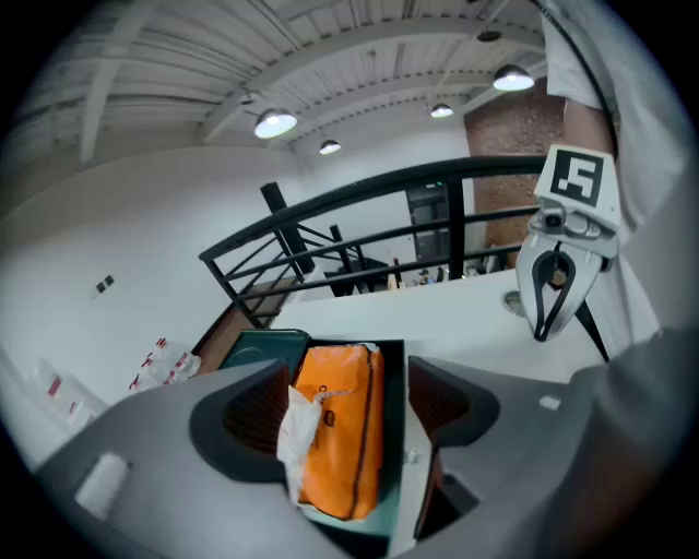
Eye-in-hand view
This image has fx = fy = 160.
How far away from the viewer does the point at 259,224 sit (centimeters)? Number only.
75.1

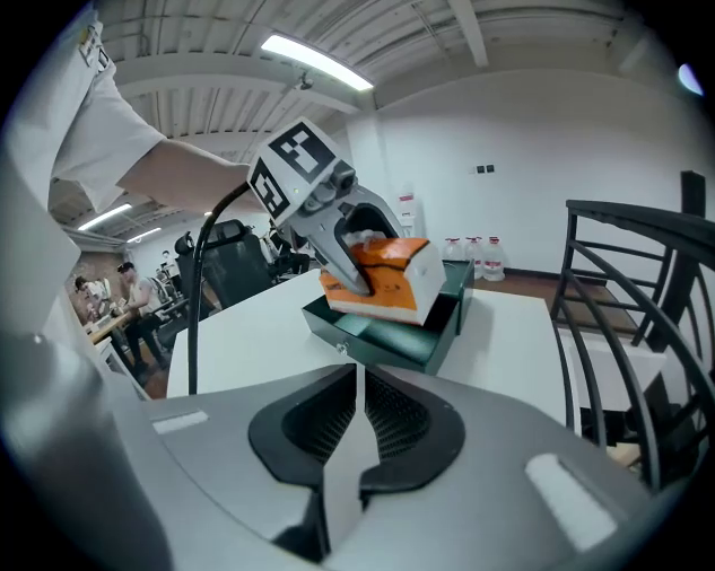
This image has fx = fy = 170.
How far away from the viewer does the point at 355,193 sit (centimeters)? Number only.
18.9

